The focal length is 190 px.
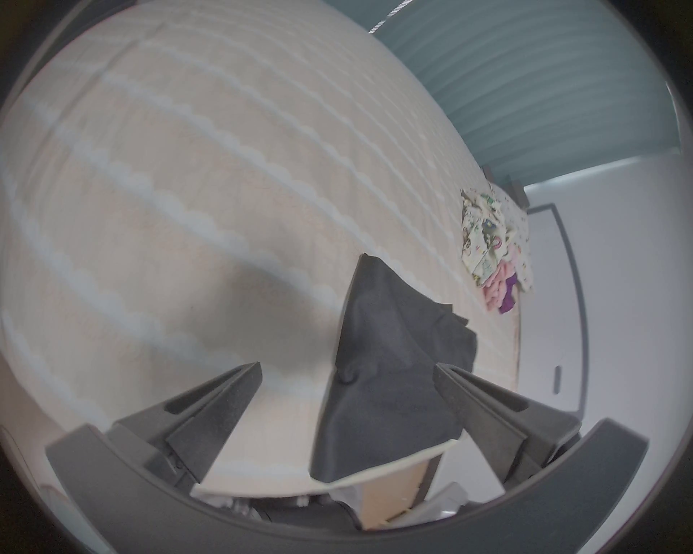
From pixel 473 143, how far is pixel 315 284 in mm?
1773

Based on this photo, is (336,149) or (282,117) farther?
(336,149)

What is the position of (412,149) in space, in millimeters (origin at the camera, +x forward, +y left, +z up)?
(324, -137, 261)

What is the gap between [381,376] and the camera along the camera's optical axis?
168 mm

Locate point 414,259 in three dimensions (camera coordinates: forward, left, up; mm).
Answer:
(256, -99, 26)

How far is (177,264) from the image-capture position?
96 millimetres

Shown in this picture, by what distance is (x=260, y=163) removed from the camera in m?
0.140

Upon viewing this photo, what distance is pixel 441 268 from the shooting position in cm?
30.8

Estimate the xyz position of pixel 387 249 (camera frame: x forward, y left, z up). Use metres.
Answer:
(0.222, -0.052, 0.034)

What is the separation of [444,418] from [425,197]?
0.375 metres

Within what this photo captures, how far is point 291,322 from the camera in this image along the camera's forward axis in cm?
13.8

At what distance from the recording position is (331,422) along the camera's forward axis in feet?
0.422

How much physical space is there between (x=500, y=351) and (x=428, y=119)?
870mm

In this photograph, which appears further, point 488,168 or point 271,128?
point 488,168

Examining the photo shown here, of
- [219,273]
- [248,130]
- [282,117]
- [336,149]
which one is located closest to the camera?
[219,273]

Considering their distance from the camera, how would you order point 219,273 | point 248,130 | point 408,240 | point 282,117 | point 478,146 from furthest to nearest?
1. point 478,146
2. point 408,240
3. point 282,117
4. point 248,130
5. point 219,273

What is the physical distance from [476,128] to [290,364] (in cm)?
178.7

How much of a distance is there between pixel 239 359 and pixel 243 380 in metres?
0.045

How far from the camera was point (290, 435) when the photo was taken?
11.7 cm

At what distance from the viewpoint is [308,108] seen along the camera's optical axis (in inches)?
7.10

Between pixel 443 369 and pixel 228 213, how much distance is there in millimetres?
169

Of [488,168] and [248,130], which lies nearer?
[248,130]

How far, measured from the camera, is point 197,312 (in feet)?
0.329
